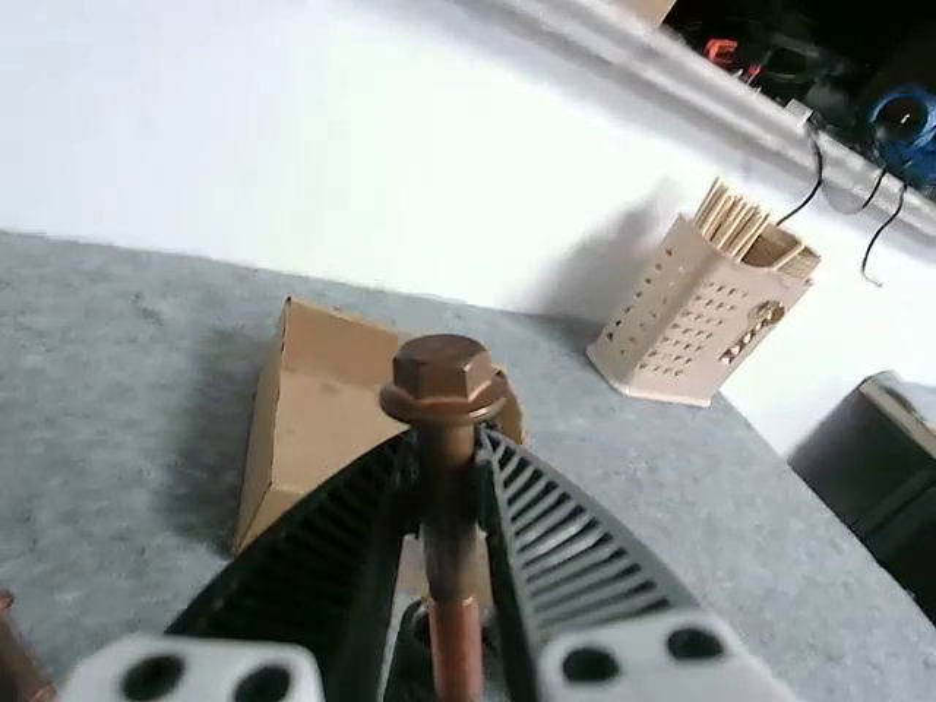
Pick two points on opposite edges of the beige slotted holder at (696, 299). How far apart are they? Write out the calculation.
Real size ≈ 15.6 cm
Edge pixels: (643, 397), (738, 260)
Size in pixels = √((738 − 643)² + (397 − 260)²) = 167 px
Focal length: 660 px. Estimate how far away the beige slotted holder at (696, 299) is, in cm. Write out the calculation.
Distance from the camera = focal length × real size / size in pixels = 660 × 15.6 / 167 = 61.7 cm
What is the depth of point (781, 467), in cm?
65.8
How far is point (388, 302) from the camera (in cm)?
55.6
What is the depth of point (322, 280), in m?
0.534
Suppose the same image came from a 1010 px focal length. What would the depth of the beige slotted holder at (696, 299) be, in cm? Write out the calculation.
Distance from the camera = focal length × real size / size in pixels = 1010 × 15.6 / 167 = 94.3 cm
